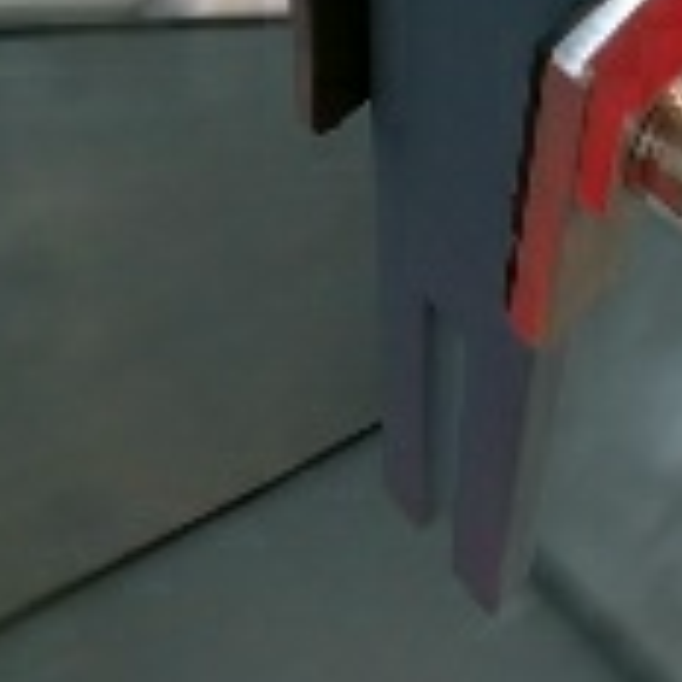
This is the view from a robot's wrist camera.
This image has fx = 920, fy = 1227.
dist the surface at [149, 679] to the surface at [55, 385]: 11.9cm
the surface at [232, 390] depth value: 54.2cm
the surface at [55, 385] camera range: 46.8cm
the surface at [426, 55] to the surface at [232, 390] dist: 40.7cm
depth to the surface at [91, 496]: 47.6cm
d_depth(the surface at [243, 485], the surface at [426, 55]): 39.7cm
